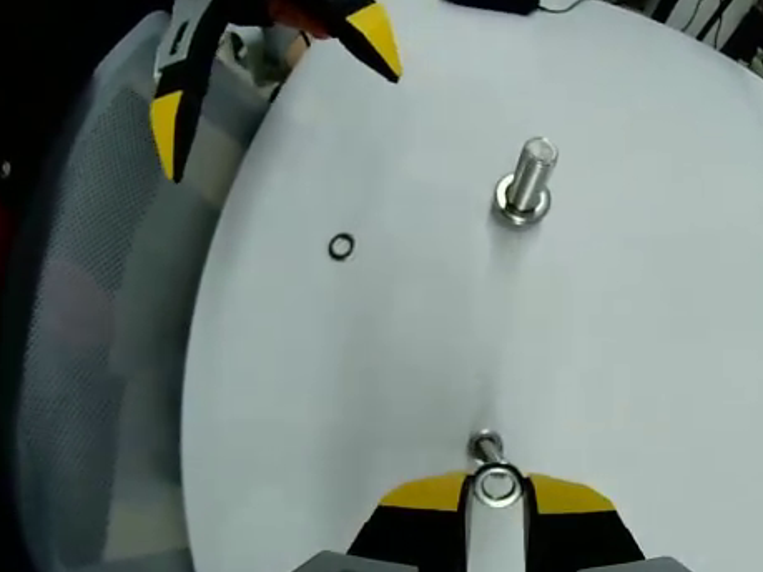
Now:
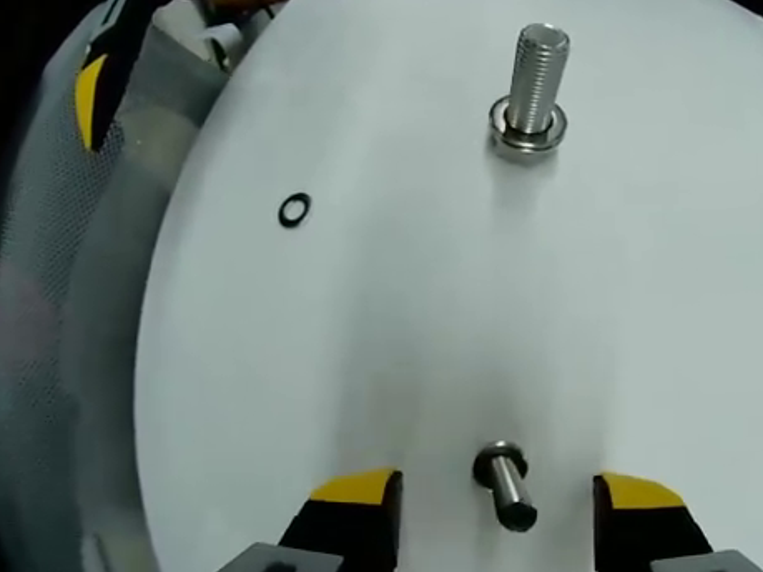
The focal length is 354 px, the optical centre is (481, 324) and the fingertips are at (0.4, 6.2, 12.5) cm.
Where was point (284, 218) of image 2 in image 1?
[333, 252]
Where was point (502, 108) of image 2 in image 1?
[505, 185]
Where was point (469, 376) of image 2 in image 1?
[465, 385]
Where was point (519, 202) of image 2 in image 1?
[510, 258]
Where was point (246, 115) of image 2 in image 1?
[292, 148]
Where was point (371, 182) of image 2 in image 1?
[401, 231]
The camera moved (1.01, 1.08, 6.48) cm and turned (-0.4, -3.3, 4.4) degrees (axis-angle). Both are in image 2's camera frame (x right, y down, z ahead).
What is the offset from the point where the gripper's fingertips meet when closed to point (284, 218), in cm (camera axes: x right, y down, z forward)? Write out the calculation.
Same point in image 1: (333, 252)
Lens distortion: too large to triangulate
Estimated depth ≈ 14.8 cm
Right of the camera ≈ -9.6 cm
Down from the camera ≈ -5.2 cm
From the fingertips = (right, down, depth) - fingertips = (-9.6, -5.2, 14.8) - (0.4, 6.2, 12.5) = (-10.0, -11.4, 2.3) cm
If I closed now, would that point be between the fingertips? no
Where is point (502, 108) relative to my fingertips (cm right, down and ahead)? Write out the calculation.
Same point in image 1: (505, 185)
Lens distortion: too large to triangulate
Estimated depth ≈ 14.2 cm
Right of the camera ≈ 1.0 cm
Down from the camera ≈ -10.0 cm
From the fingertips = (right, down, depth) - fingertips = (1.0, -10.0, 14.2) - (0.4, 6.2, 12.5) = (0.6, -16.2, 1.7) cm
If I closed now, would that point be between the fingertips? no
